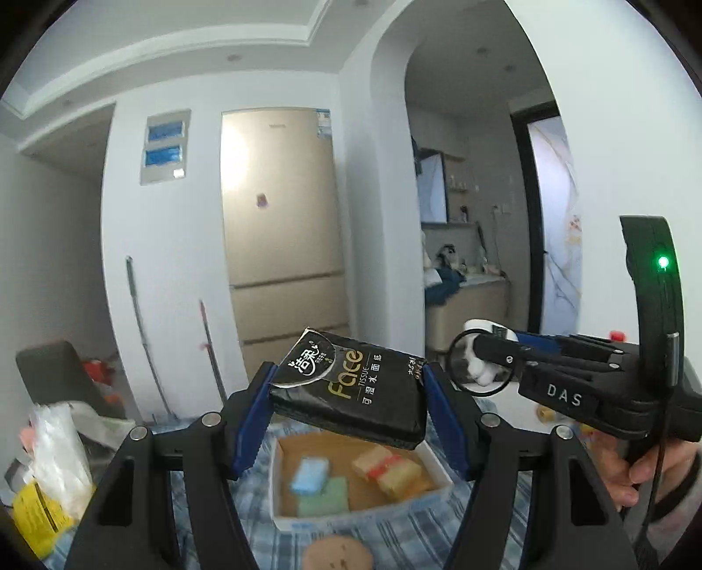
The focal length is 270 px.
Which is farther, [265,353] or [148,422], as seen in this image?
[148,422]

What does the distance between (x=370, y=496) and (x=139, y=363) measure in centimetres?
175.6

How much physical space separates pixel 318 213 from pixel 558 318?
181.4 centimetres

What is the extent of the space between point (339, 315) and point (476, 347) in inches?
42.79

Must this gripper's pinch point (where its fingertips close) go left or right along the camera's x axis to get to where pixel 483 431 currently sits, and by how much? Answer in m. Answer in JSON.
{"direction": "right", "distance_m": 0.041}

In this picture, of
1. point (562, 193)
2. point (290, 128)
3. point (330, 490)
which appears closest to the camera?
point (330, 490)

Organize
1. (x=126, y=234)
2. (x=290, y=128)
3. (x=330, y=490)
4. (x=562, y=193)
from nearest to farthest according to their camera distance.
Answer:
(x=330, y=490), (x=290, y=128), (x=126, y=234), (x=562, y=193)

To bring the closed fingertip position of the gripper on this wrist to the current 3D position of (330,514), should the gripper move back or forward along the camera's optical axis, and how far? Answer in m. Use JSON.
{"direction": "forward", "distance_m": 0.142}

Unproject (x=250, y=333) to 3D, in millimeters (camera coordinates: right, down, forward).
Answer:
(-441, 166, 1122)

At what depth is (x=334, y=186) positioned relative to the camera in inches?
45.79

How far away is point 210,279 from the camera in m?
1.47

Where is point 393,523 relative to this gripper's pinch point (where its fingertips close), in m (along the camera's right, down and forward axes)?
(0.056, 0.265, 0.126)

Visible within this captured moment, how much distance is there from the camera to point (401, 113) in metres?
1.31

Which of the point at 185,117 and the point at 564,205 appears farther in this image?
the point at 564,205

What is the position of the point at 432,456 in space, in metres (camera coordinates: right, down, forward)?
(0.122, 0.242, 0.340)

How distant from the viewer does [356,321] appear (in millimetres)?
1877

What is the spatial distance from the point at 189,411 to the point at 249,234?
1333 mm

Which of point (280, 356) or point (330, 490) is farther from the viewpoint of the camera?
point (280, 356)

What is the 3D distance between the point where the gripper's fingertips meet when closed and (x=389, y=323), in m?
1.35

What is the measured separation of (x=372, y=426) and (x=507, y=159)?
7.727ft

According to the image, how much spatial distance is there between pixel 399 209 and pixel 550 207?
3.953ft

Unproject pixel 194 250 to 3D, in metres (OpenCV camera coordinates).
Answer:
(-0.942, -0.271, 1.407)

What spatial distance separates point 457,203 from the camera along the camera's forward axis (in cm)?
204.3

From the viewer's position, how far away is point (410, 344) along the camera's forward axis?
1.53m

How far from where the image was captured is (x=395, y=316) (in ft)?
4.80

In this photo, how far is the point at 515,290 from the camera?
74.58 inches

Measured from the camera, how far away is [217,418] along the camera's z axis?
0.233 feet
